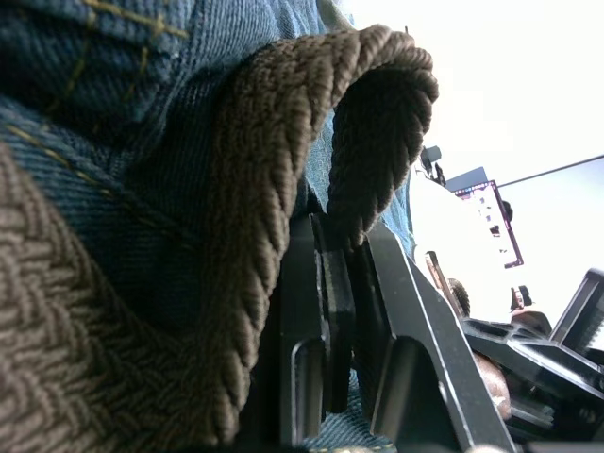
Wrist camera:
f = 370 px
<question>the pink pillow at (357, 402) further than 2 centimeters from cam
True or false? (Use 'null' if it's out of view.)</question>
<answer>null</answer>
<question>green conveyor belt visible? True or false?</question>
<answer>false</answer>
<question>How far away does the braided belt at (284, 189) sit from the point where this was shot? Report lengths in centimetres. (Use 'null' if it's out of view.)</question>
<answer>5.7</answer>
